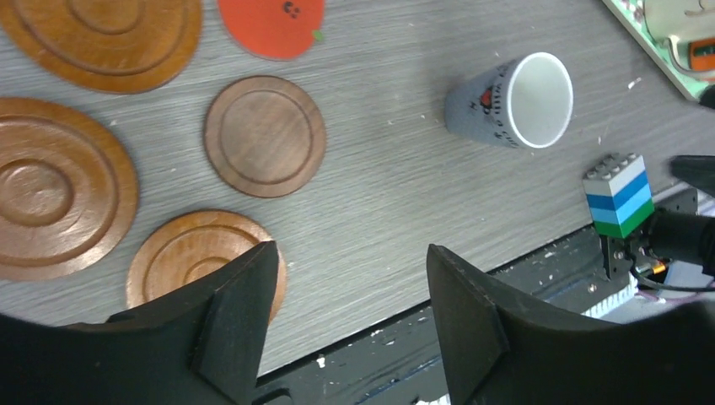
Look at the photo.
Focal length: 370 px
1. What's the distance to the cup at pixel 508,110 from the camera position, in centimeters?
25.3
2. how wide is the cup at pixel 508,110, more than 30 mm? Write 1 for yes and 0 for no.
1
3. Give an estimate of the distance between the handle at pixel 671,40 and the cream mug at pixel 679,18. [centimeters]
2.7
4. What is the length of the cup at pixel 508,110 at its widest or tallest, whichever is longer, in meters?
0.099
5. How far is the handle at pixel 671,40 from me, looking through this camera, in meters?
0.424
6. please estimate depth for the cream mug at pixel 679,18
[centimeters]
40.3
